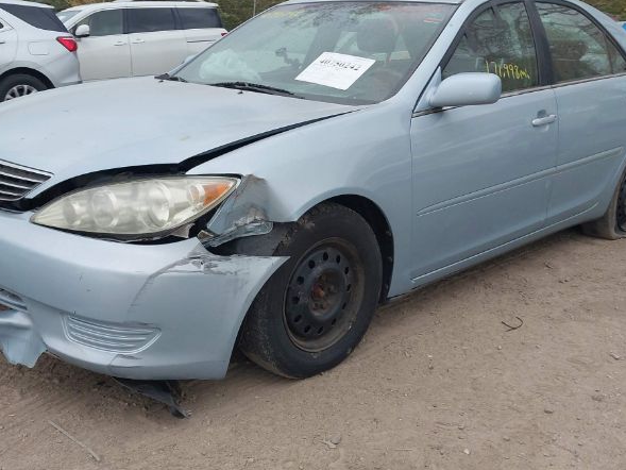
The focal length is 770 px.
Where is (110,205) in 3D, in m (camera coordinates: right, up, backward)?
(-0.71, 0.10, -2.64)

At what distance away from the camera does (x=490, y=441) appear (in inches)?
113

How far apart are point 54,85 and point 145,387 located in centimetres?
644

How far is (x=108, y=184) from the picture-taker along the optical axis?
2.68 m

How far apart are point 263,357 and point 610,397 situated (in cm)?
143

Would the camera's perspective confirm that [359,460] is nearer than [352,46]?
Yes

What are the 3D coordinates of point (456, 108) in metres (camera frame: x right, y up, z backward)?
(0.66, 0.58, -3.61)

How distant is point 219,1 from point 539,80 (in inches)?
580

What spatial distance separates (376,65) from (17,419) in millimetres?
2187

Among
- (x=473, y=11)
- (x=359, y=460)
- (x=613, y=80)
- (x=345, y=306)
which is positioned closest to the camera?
(x=359, y=460)

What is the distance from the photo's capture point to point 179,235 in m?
2.64

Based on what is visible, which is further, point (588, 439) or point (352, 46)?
point (352, 46)

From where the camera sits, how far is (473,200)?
147 inches

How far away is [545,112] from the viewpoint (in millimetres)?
4155

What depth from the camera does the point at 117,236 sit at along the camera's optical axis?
8.58 feet

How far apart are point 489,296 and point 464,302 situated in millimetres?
184

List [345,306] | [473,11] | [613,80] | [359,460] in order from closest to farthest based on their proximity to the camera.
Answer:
[359,460] → [345,306] → [473,11] → [613,80]

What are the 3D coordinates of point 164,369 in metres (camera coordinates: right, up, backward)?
(-0.52, -0.47, -2.67)

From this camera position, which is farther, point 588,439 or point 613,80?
point 613,80

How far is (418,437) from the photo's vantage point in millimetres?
2849

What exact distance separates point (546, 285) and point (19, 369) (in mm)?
2842

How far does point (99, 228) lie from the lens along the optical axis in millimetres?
2625

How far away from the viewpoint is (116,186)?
8.74 ft
